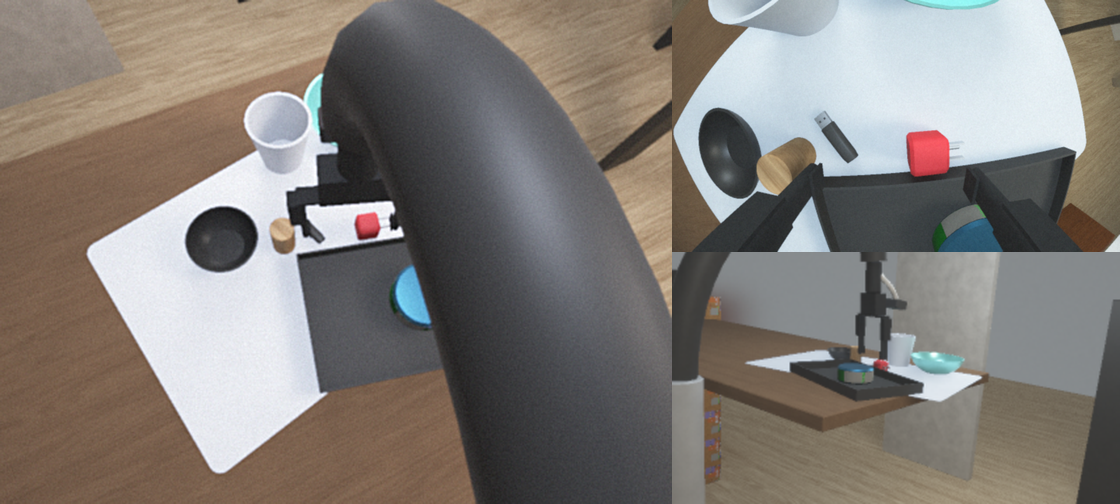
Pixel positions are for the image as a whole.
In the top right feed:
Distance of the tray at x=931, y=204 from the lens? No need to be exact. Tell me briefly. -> The depth of the tray at x=931, y=204 is 18 centimeters.
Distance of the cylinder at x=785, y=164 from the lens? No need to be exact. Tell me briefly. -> The depth of the cylinder at x=785, y=164 is 12 centimeters.
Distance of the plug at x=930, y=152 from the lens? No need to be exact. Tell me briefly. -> The depth of the plug at x=930, y=152 is 14 centimeters.
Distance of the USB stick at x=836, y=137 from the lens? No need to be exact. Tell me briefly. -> The depth of the USB stick at x=836, y=137 is 16 centimeters.
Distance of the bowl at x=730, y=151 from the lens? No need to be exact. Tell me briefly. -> The depth of the bowl at x=730, y=151 is 16 centimeters.
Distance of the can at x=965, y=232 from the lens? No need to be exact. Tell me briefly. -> The depth of the can at x=965, y=232 is 15 centimeters.
